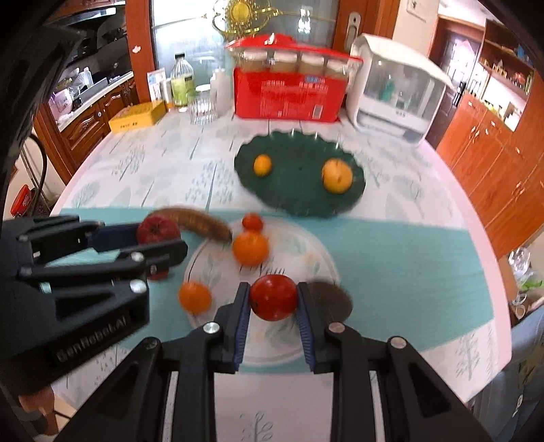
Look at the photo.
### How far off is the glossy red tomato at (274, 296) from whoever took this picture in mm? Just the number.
102

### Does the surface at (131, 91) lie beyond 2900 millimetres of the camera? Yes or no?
No.

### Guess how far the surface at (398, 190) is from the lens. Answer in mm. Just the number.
382

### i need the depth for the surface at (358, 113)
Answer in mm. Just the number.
476

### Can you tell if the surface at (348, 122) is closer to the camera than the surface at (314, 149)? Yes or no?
No.

